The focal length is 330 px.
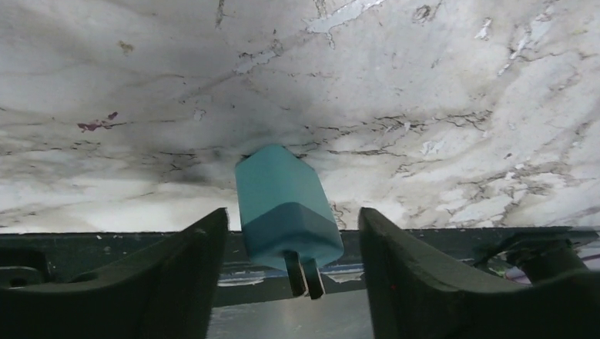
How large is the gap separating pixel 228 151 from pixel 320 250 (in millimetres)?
56

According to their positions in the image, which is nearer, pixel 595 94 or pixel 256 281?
pixel 595 94

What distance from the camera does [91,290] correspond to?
0.181ft

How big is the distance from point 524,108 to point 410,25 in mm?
98

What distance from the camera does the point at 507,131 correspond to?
183mm

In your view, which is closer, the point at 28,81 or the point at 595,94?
the point at 28,81

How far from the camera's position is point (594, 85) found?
16.7 centimetres

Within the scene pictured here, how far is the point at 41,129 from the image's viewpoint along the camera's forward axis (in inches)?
4.39

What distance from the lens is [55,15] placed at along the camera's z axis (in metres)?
0.09

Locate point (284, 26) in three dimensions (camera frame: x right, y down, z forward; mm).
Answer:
(-5, -44, 103)

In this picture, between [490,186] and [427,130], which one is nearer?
[427,130]

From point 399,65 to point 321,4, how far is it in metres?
0.04

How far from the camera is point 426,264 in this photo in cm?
7.9

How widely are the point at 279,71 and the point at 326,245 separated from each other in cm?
6.8

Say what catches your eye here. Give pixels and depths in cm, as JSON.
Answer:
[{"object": "teal plug", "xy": [286, 207], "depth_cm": 12.6}]

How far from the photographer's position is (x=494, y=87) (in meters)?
0.15

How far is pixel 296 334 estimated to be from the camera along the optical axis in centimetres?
45.1

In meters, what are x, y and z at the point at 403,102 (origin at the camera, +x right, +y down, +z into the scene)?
(0.045, -0.029, 0.143)
